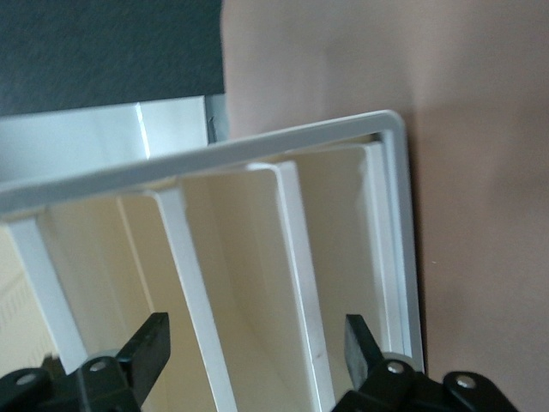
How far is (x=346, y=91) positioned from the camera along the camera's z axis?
282 mm

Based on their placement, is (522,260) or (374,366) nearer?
(374,366)

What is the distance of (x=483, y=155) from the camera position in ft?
0.591

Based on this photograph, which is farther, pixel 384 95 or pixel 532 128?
pixel 384 95

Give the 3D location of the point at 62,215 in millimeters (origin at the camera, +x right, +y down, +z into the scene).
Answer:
(-116, 3, 178)

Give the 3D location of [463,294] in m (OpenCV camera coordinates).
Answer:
(0.120, 0.055, 0.213)

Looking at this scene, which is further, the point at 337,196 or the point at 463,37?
the point at 337,196

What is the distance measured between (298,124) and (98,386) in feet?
1.081

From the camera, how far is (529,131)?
0.512ft

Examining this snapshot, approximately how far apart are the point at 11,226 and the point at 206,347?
0.116m

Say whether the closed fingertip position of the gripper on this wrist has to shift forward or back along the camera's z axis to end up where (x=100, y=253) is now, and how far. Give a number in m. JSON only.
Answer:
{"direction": "forward", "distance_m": 0.063}

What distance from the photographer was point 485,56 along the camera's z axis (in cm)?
16.7

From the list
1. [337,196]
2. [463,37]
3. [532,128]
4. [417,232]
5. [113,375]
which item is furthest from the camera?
[337,196]

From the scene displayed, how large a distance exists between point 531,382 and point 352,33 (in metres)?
0.259

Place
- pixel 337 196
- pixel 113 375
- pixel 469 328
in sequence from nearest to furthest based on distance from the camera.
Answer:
pixel 113 375, pixel 469 328, pixel 337 196

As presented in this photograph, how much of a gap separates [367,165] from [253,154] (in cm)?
8.9

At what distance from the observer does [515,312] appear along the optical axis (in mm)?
182

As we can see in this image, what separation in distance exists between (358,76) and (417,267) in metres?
0.155

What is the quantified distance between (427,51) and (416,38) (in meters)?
0.013

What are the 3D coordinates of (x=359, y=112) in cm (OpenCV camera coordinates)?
(6.7, -8.0, 27.1)

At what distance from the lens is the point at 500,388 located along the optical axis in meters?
0.202

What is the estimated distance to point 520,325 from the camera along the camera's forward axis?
181mm

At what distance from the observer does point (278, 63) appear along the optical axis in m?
0.392

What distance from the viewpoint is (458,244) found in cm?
20.8

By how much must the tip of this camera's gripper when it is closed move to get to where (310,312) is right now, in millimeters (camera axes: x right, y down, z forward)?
(32, 4, 50)

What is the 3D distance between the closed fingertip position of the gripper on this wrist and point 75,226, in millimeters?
124

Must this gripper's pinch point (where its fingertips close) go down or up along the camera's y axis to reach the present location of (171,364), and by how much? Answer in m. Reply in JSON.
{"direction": "down", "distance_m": 0.090}
